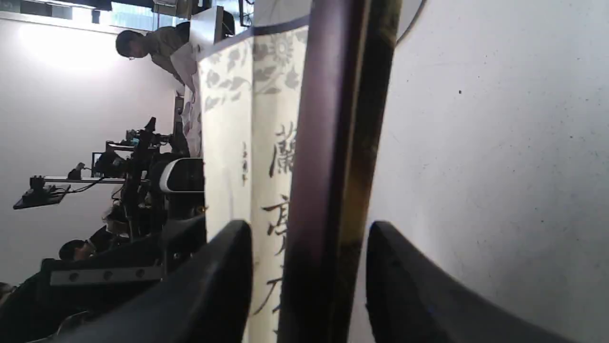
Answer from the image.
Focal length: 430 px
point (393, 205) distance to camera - 33.0 cm
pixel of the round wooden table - round wooden table not found
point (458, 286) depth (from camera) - 8.3 cm
